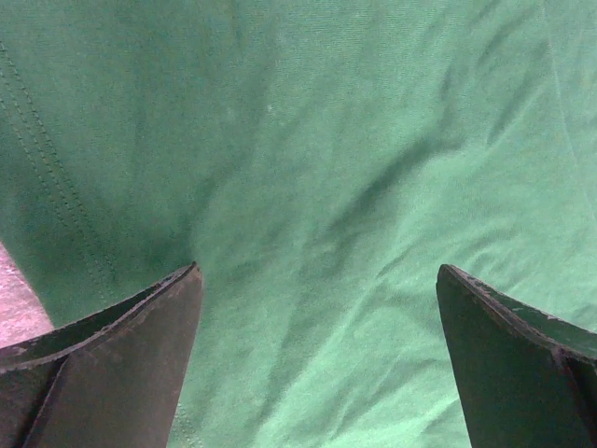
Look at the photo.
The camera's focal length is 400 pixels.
[request] Distance of the surface at <16, 276> from the lens? I need it in centimeters.
[reply] about 13.1 cm
[request] Distance of the surface at <501, 329> from the lens? I need it in centimeters.
[reply] about 9.2 cm
[request] Distance of the surface at <270, 324> from the lens? I need it in centimeters.
[reply] about 18.0 cm
[request] Distance of the surface at <437, 85> from the lens? I need it in centimeters.
[reply] about 18.5 cm
[request] Distance of the surface at <375, 132> from the lens? I need it in centimeters.
[reply] about 17.7 cm
[request] Distance of the surface at <121, 423> from the lens? I need it in centimeters.
[reply] about 9.2 cm
[request] distance camera the surface at <379, 422>
I need it in centimeters.
[reply] about 23.5 cm
